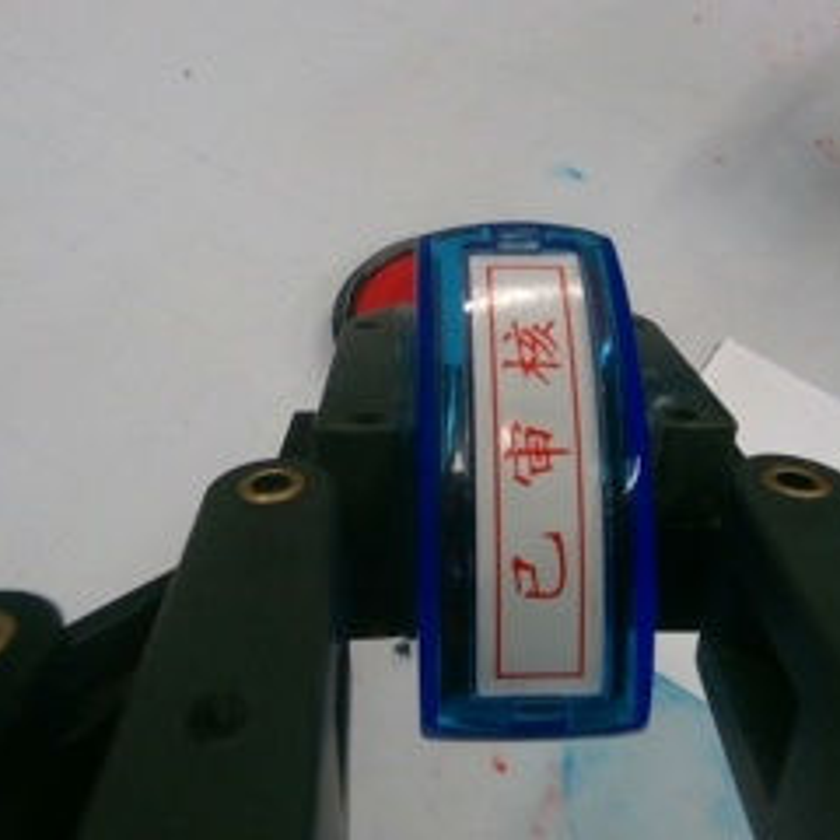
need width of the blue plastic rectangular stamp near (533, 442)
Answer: 24mm
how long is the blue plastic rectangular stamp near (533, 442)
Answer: 60mm
